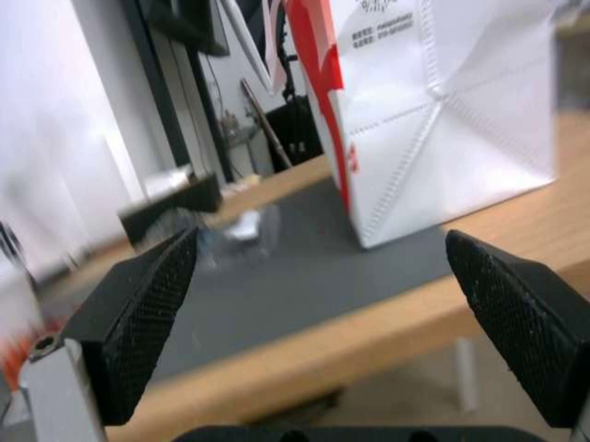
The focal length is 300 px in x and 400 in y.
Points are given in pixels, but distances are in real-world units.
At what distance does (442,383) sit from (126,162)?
1.242 m

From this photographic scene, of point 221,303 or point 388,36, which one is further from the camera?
point 221,303

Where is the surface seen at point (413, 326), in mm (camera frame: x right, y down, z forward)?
(83, 54, 211)

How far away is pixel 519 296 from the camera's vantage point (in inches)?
3.15

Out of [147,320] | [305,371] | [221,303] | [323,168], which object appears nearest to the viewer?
[147,320]

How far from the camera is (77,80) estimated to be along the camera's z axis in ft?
2.548

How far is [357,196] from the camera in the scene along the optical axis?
29.7 cm

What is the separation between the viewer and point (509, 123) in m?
0.271

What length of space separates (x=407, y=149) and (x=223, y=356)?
0.223 meters

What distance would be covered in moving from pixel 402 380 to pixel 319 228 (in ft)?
3.366

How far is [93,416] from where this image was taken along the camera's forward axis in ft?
0.198

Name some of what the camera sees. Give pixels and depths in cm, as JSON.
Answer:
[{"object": "bag", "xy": [442, 116], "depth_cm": 27.3}, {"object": "lid", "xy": [249, 231], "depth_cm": 46.5}]

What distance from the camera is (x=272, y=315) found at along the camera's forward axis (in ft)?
0.957

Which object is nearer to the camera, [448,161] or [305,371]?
[305,371]

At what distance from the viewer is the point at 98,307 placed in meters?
0.076

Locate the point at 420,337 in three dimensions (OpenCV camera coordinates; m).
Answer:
(0.087, 0.060, 0.208)

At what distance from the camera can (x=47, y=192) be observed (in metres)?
0.853

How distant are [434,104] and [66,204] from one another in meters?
0.990
